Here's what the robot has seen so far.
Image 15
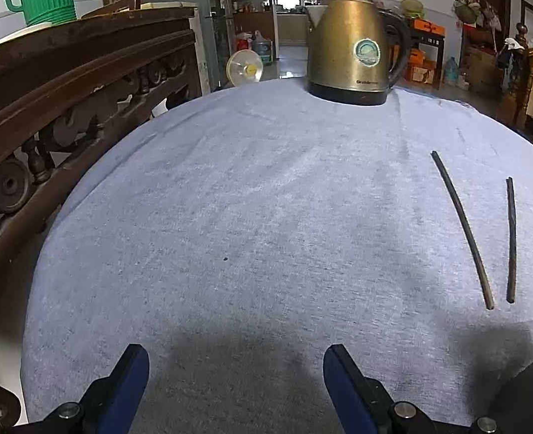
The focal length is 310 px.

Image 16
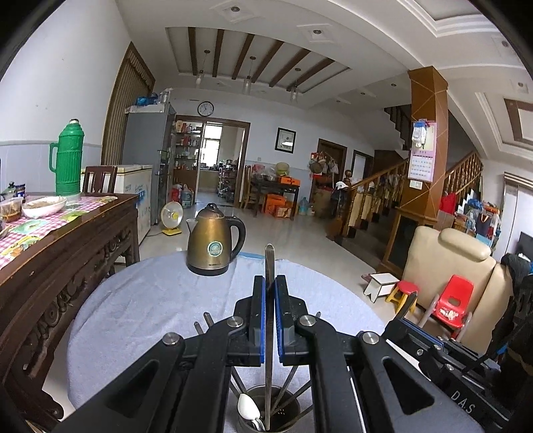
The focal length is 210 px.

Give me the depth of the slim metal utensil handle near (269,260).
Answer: 11.6cm.
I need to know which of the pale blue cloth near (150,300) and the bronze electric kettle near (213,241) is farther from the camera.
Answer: The bronze electric kettle.
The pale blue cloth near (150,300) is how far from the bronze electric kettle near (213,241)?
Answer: 27.2cm.
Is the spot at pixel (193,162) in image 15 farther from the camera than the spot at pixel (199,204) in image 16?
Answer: No.
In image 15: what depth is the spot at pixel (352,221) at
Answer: 24.9cm.
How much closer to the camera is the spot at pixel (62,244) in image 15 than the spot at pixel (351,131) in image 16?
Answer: 454.1cm.
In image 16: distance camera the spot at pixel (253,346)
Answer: 6.9cm.
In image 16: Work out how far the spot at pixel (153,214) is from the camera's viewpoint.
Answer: 254.8cm.
